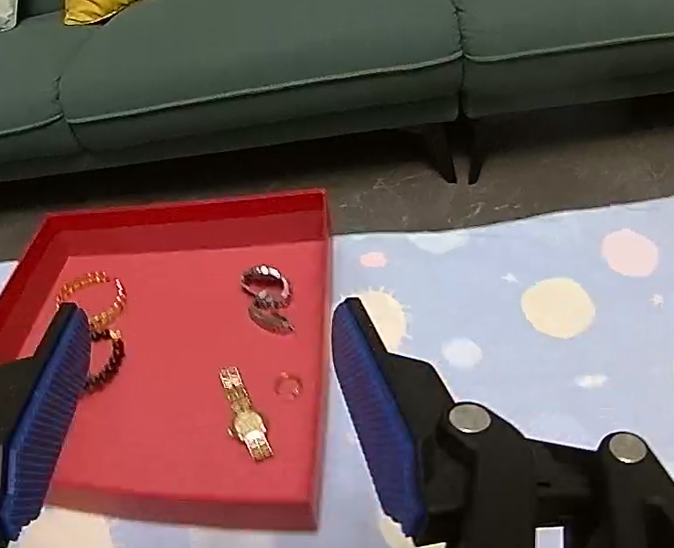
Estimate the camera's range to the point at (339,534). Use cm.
27.8 cm

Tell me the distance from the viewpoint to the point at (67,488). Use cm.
26.2 cm

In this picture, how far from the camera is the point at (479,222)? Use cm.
101.0 cm

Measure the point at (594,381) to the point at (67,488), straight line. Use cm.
30.6 cm

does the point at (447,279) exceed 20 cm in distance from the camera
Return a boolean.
True

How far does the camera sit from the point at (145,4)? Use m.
1.014 m

